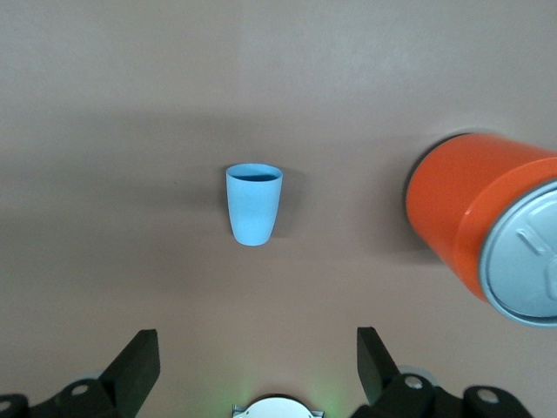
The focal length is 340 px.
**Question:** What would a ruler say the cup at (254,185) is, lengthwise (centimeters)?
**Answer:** 12.0 cm

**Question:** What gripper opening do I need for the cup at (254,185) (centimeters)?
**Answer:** 7.0 cm

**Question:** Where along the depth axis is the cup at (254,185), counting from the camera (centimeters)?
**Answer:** 44.7 cm

